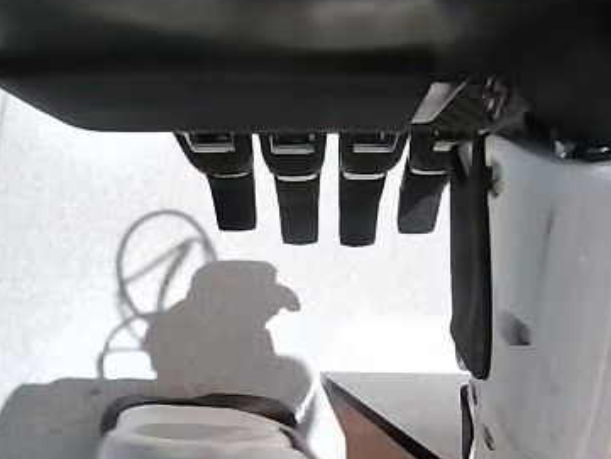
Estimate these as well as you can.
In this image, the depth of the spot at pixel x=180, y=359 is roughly 53.0 centimeters.
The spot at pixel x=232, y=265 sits 56.1 centimeters from the camera.
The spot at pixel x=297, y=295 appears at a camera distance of 56.4 centimeters.
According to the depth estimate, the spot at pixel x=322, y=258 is 57.8 centimeters from the camera.
